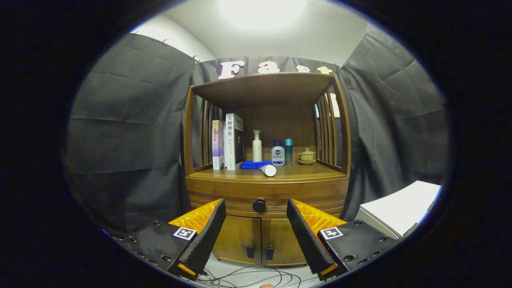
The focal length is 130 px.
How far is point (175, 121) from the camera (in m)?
0.869
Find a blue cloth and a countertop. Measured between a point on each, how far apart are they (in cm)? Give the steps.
Blue cloth: pixel (255, 164), depth ≈ 55.5 cm
Countertop: pixel (312, 172), depth ≈ 43.5 cm
Difference in the image plane ≈ 20.6 cm
Depth difference = 55.5 − 43.5 = 12.0 cm
Straight-line distance = √(difference in the image plane² + depth difference²) = √(20.6² + 12.0²) = 23.8 cm
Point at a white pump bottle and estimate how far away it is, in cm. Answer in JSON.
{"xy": [257, 146], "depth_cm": 61.6}
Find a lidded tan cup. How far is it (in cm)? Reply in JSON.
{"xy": [307, 156], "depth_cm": 57.9}
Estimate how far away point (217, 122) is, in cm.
53.1
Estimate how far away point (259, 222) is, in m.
0.357
